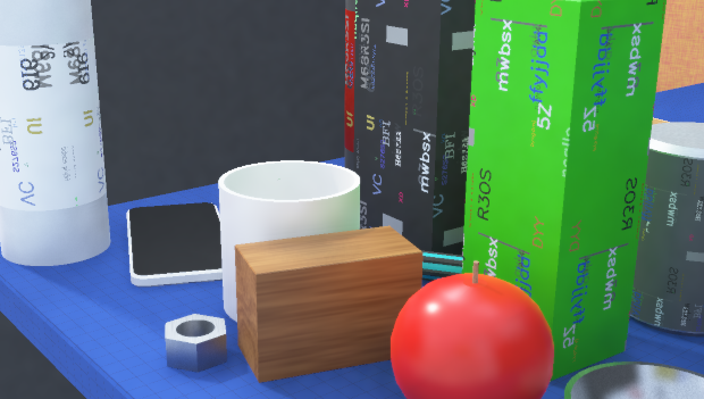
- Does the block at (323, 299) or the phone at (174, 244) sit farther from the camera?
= phone
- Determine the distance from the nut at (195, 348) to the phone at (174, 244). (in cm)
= 17.1
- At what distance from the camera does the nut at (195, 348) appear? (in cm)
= 46.1
